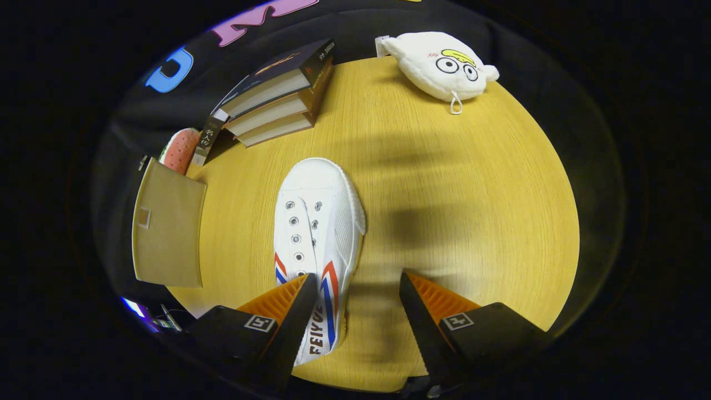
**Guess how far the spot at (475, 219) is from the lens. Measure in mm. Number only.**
161

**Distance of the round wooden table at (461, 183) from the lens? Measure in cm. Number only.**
17.6

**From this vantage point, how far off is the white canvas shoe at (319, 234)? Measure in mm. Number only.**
153

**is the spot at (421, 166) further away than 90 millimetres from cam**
Yes

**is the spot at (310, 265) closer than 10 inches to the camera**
Yes

